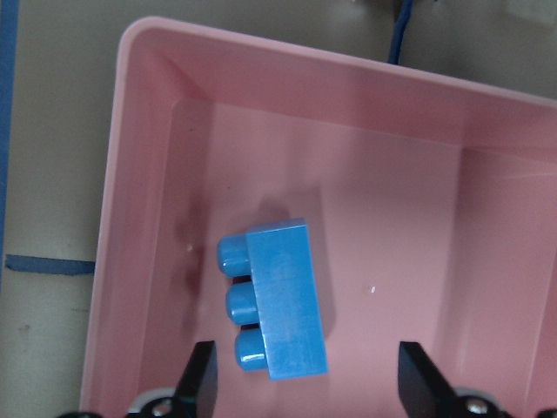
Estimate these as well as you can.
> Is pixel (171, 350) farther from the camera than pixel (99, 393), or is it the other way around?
Pixel (171, 350)
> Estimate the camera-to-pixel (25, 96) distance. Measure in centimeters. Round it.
~24 centimetres
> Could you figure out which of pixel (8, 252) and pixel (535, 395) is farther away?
Pixel (535, 395)
